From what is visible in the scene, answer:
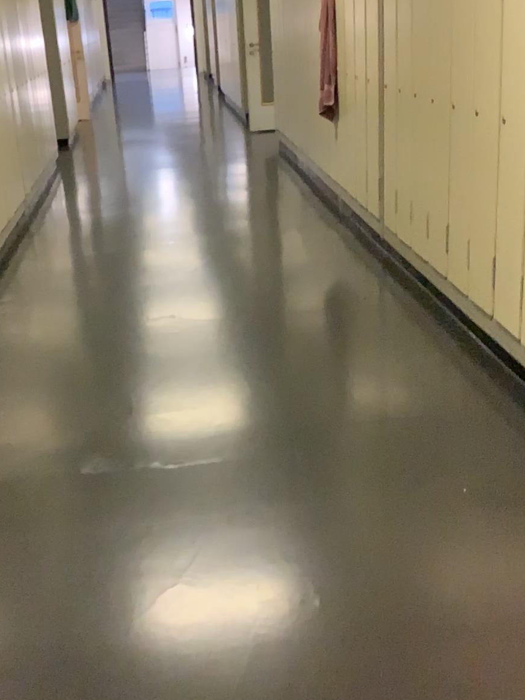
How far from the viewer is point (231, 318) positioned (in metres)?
4.62

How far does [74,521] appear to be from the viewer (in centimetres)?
292

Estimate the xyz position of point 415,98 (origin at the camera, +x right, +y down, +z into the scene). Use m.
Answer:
(0.72, -1.19, 4.61)

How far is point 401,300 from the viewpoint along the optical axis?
4713mm

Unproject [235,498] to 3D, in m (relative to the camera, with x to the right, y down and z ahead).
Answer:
(-0.08, 0.46, 3.00)

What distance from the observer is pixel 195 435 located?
11.3ft

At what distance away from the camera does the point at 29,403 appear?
3794 millimetres

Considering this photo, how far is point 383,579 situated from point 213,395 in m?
1.41

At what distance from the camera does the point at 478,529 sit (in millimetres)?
2736

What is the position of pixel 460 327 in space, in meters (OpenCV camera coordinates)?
(0.88, -0.10, 4.31)

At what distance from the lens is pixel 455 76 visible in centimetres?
403

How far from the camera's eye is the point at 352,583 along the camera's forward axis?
252cm

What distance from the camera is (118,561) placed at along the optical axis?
2.69 m
